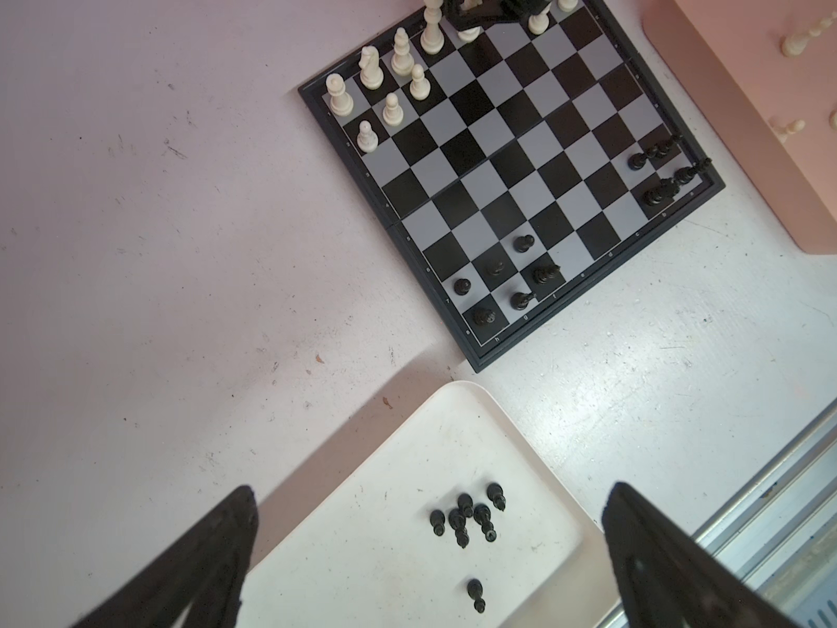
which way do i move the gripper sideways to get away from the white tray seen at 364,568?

right

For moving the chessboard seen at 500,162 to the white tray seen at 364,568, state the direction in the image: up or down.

down

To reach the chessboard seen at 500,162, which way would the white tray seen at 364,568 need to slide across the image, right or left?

right

